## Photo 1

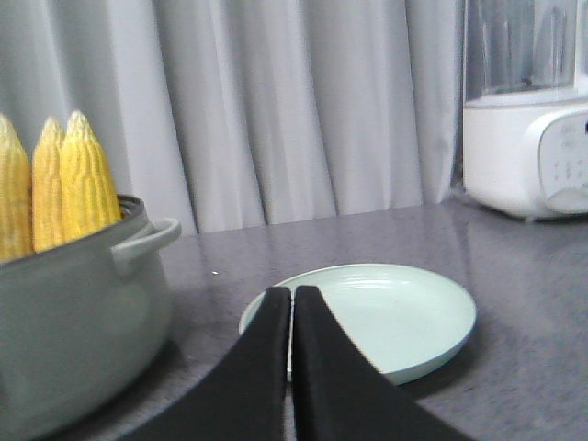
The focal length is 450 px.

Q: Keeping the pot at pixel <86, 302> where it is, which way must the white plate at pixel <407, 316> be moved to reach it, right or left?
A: Left.
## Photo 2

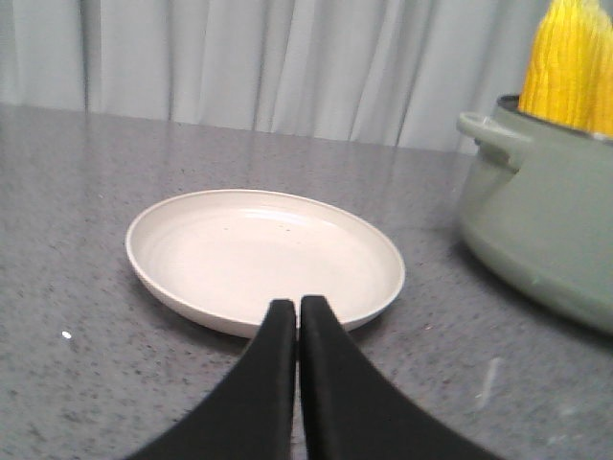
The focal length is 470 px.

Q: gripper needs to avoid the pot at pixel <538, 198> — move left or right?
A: Left.
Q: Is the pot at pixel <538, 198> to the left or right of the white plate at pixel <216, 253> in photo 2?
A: Right.
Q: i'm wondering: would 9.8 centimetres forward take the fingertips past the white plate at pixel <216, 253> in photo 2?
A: No.
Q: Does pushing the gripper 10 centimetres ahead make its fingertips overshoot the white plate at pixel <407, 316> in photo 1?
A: No.
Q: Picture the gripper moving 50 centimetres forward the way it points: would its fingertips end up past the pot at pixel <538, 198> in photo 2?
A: Yes.
